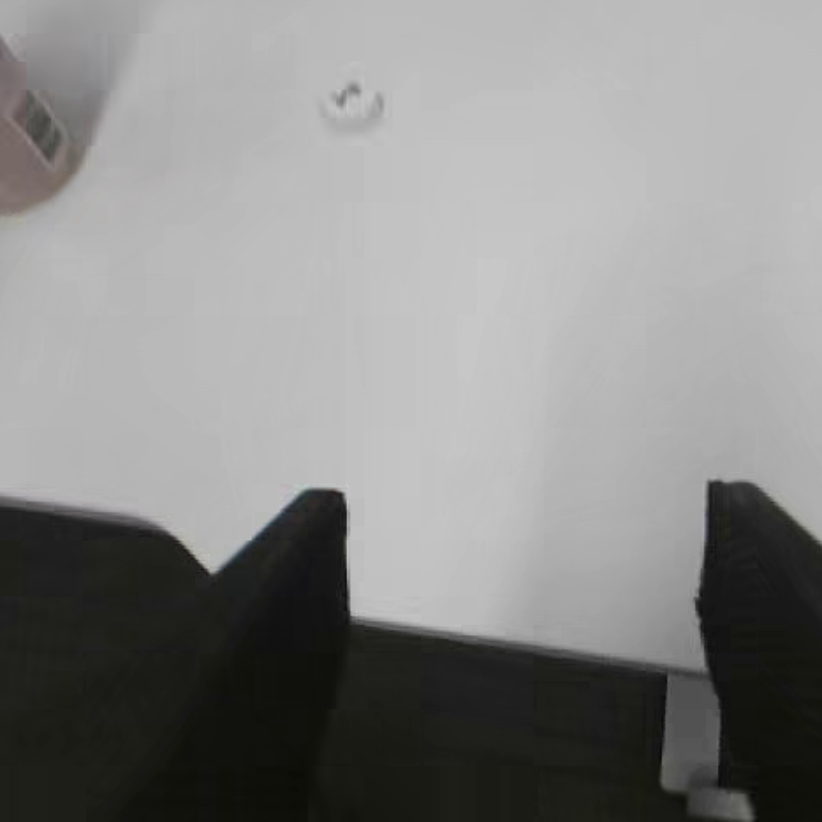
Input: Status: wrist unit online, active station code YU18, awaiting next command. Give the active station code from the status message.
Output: The active station code is YU18.
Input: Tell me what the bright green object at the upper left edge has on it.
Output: The object at the upper left edge is pinkish, not bright green, and it has a grey patch with a pale border.
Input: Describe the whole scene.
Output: Two dark gripper fingers reach in from the bottom of the view over a pale, mostly bare surface with a dark area beyond its lower edge. A small whitish object with a dark mark sits near the top, and part of a pinkish object with a pale-bordered grey patch shows at the upper left.
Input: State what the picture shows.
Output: It shows an open dark gripper above a nearly empty whitish surface, with a small whitish object near the top and a pinkish object partly visible at the left edge.
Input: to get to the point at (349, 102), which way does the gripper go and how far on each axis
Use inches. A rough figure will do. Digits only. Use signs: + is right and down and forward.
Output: -3, -1, 13
